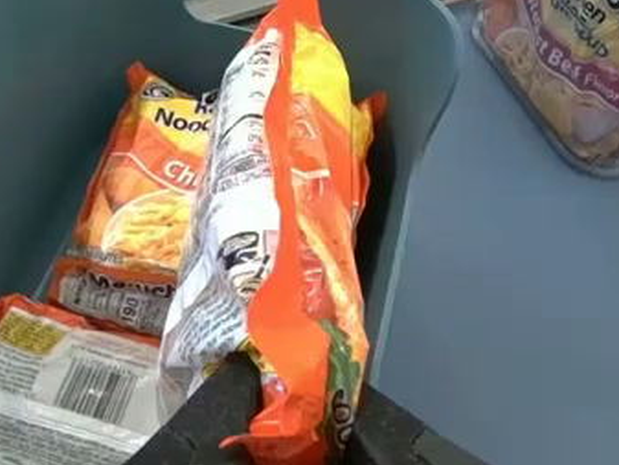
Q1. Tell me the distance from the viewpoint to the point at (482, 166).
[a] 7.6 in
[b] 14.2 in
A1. b

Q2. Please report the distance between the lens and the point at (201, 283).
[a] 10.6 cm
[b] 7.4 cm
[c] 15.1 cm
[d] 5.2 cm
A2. a

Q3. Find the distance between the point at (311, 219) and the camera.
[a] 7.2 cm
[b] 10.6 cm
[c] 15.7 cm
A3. b

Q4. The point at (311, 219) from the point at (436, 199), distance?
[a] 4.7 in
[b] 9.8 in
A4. b

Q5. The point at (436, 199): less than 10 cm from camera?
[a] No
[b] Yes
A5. a

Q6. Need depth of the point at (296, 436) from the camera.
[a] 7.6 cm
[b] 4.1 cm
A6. a

